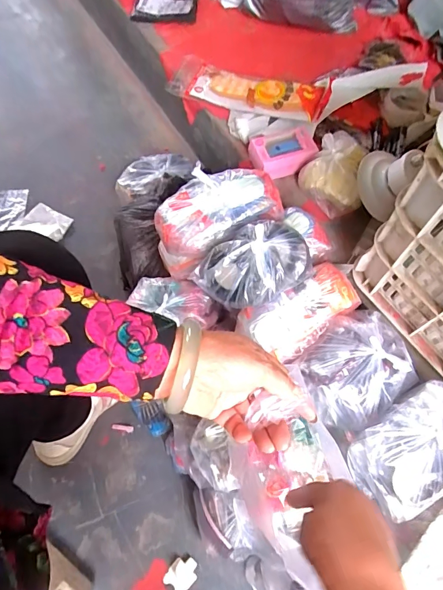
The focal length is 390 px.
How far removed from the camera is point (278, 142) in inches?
27.25

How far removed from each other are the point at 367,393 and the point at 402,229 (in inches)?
8.42

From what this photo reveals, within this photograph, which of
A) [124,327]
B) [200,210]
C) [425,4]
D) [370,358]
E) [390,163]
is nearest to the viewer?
[124,327]

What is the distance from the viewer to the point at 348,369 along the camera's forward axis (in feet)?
1.682

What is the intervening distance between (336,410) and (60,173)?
2.946ft

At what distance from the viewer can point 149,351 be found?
275mm

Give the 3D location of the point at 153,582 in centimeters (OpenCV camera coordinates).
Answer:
(-10.9, 45.8, 61.4)

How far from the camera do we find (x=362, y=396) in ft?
1.654

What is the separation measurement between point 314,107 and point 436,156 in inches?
17.66

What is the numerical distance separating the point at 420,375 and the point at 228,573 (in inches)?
17.04

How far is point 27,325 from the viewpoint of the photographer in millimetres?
262

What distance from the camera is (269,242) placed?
54.7 cm

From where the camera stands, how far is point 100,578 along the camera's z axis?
24.15 inches

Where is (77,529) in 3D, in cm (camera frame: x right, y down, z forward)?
(-23.8, 38.8, 63.7)

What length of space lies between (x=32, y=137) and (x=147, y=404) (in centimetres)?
76.8

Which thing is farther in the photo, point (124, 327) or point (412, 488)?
point (412, 488)

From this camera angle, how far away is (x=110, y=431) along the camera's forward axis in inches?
27.65

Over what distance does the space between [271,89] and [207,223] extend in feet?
1.245

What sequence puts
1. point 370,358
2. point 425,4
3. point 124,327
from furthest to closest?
1. point 425,4
2. point 370,358
3. point 124,327

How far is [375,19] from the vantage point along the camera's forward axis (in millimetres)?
857

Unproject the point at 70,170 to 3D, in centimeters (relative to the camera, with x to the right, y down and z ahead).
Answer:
(-39.1, -32.2, 99.7)

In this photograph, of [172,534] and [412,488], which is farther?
[172,534]

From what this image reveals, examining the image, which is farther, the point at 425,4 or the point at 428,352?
the point at 425,4
